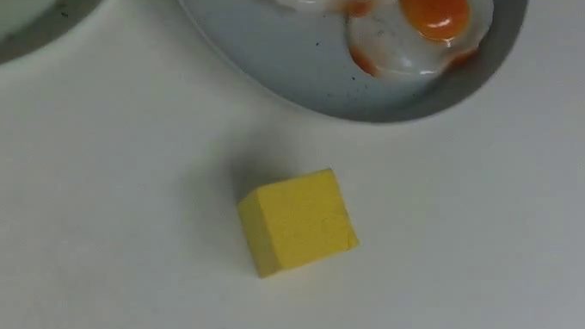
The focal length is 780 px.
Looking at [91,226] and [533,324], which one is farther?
[533,324]

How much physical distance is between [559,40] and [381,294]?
0.578 feet

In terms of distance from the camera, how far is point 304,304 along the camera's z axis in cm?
34.2

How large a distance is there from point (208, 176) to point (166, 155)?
0.066ft

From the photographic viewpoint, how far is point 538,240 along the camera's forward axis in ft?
1.26

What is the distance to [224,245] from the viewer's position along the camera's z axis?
13.34 inches

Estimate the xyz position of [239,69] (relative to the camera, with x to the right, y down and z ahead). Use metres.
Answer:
(-0.022, -0.041, 0.339)

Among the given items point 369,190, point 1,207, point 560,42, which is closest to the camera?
point 1,207

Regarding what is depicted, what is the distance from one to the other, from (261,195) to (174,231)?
48mm

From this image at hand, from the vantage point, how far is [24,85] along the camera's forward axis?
0.33m

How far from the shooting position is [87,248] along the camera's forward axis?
324 mm

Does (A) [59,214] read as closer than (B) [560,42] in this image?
Yes

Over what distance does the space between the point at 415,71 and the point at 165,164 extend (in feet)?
0.42

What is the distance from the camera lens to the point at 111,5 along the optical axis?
1.159ft

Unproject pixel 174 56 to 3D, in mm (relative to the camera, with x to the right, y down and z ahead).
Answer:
(-52, -48, 355)

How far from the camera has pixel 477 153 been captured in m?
0.39

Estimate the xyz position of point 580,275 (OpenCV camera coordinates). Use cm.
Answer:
(14.6, 5.6, 38.5)

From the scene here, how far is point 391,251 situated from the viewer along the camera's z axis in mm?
360

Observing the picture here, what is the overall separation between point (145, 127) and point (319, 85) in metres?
0.08

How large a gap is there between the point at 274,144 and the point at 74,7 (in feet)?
0.34

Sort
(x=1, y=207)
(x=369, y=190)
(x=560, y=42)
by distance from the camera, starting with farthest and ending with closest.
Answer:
(x=560, y=42) → (x=369, y=190) → (x=1, y=207)

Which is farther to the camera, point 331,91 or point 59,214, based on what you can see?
point 331,91

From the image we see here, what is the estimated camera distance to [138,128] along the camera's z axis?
34.3 cm
